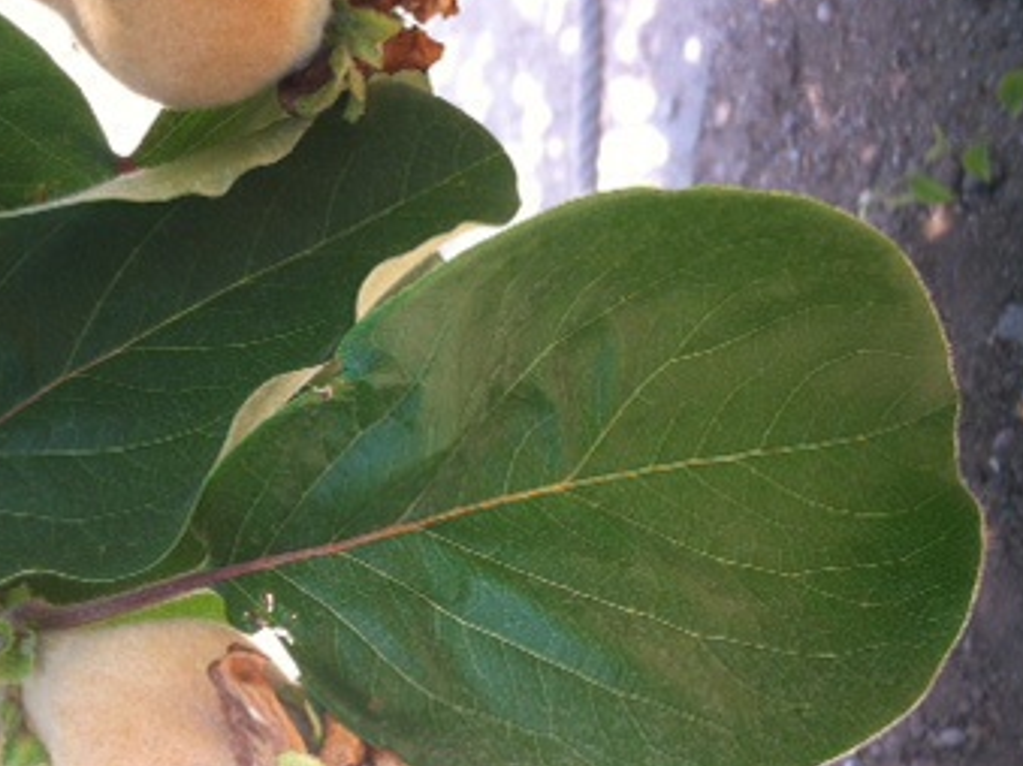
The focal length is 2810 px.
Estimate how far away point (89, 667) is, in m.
0.33
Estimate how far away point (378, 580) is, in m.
0.33
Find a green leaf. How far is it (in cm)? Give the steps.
Pixel: (623, 505)
Opposite edges: (230, 595), (949, 432)
Size in the image = √((949 − 230)² + (595 − 432)²) = 737 px
Real size ≈ 8.3 cm
Depth = focal length × real size / size in the image = 2810 × 8.3 / 737 = 31.6 cm
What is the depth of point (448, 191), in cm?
33.8
